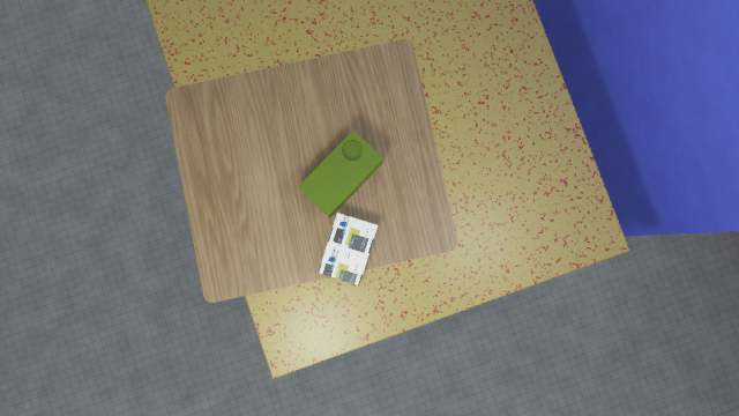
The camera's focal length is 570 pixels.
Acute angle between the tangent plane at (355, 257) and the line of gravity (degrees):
90
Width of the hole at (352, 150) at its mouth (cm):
3.2
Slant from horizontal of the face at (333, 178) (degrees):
0
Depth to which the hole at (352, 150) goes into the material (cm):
0.8
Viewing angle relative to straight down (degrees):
4
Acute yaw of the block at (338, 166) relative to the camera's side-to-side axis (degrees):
46
